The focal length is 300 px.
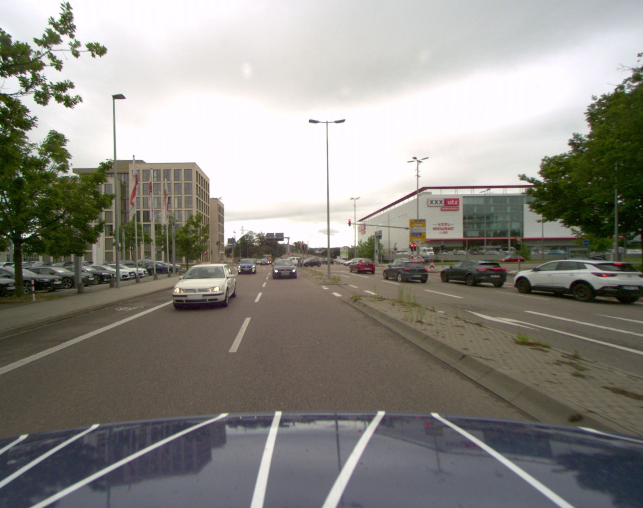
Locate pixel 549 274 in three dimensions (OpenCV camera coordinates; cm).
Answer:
(937, 86, 1437)

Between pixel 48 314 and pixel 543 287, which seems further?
pixel 543 287

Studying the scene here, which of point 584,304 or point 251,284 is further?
point 251,284

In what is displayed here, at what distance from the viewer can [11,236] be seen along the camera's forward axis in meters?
10.5

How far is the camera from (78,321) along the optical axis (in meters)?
8.02

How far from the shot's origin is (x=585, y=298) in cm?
1284

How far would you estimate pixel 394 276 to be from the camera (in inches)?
838

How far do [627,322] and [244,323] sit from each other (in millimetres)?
10117

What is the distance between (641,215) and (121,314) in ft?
112

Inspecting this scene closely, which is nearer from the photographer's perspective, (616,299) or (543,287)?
(616,299)

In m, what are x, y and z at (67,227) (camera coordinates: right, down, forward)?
(-10.26, -1.05, 10.86)

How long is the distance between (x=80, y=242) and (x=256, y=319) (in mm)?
10278

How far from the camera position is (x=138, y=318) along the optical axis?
27.4 feet

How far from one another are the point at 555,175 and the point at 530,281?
62.9 feet

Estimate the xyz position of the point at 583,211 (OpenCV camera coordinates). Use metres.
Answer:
(20.87, -3.44, 28.30)

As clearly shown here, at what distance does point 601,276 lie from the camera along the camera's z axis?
12.5 m

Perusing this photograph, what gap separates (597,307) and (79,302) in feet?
62.4

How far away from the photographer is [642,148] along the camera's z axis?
1855cm

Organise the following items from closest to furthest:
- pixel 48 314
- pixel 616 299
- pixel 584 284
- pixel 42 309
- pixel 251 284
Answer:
pixel 48 314, pixel 42 309, pixel 616 299, pixel 584 284, pixel 251 284

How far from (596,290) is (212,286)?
13.6m

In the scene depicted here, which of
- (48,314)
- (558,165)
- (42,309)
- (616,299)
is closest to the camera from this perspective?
(48,314)

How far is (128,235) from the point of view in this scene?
1724 inches

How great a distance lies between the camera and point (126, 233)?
4344cm
